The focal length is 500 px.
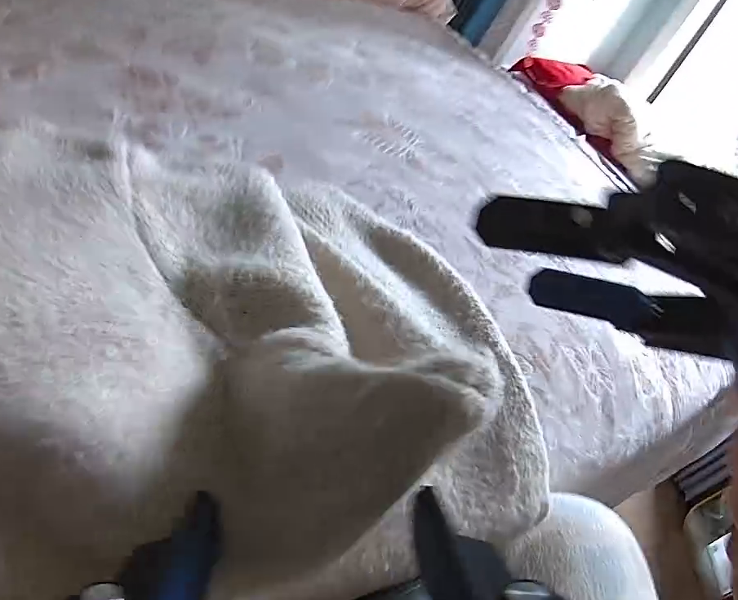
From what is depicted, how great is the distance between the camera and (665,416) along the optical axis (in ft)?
1.59

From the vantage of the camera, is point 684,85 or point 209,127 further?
point 684,85

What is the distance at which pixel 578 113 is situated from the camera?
5.864 feet

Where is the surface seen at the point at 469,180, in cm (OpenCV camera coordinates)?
(11.6, -13.9, 56.3)

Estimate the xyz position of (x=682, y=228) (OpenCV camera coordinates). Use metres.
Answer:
(0.085, -0.022, 0.116)

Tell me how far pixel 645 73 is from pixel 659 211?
9.204ft

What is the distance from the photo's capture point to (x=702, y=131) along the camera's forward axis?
2065 millimetres

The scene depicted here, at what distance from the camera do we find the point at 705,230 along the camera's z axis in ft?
0.37

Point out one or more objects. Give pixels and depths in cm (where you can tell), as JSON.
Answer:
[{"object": "butterfly-patterned bedspread", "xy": [275, 75], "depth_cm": 54.1}, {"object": "cream fuzzy knit garment", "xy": [87, 344]}]

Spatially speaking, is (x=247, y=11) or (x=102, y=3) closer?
(x=102, y=3)

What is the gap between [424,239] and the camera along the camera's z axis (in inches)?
16.16

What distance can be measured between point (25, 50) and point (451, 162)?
49.5cm

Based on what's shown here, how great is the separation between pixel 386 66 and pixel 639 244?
748 millimetres

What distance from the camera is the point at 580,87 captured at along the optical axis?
70.10 inches

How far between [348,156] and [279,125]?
7.2 centimetres

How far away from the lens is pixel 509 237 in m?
0.16

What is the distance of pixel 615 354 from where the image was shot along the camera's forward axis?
469 millimetres

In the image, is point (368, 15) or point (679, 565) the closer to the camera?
point (368, 15)
